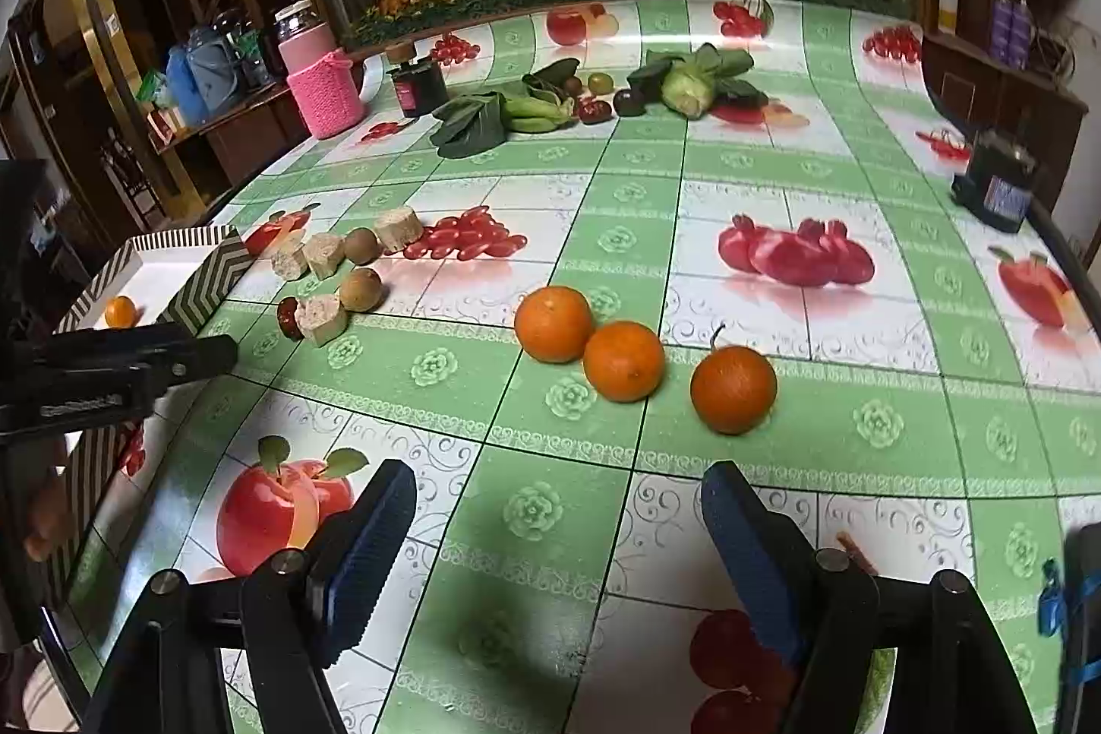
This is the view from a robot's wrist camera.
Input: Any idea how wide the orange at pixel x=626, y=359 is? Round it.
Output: 0.03 m
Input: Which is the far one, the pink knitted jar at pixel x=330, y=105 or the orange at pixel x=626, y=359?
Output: the pink knitted jar
